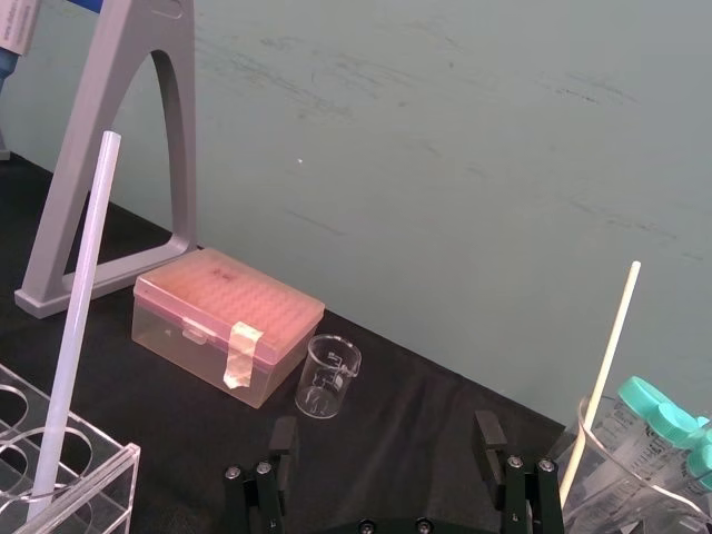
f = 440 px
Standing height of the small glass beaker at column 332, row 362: 4.6 cm
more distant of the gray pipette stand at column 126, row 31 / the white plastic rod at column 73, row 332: the gray pipette stand
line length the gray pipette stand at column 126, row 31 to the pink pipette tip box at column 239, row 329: 20.2 cm
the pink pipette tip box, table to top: 5.4 cm
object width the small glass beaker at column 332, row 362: 3.3 cm
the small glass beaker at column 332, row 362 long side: 6.0 cm
